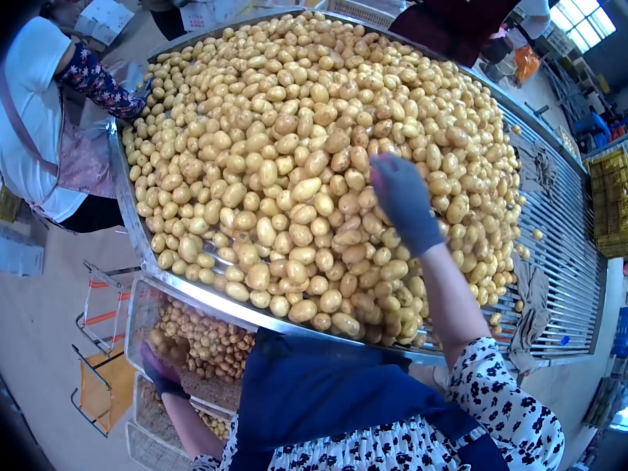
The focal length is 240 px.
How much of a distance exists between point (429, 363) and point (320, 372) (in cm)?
33.1

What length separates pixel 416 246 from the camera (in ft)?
1.044

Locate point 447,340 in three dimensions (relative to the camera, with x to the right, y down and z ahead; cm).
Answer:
(19.9, 16.1, 30.0)

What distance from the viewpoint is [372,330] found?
485mm

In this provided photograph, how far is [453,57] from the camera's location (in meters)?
0.592

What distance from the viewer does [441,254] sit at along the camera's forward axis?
0.981 ft

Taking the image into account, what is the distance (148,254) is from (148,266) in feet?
0.086

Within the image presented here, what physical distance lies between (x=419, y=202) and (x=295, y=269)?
24.7cm

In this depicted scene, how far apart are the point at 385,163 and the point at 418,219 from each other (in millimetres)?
100

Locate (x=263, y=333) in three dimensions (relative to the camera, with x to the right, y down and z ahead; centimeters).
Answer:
(-11.1, 21.0, 48.2)

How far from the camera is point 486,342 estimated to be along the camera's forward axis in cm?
24.9

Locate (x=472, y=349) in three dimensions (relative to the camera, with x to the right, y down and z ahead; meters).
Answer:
(0.211, 0.158, 0.250)

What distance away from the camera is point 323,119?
1.501ft

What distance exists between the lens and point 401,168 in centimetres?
33.7

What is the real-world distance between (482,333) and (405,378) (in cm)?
13.3

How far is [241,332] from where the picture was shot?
2.892ft

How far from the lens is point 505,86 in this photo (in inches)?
72.68
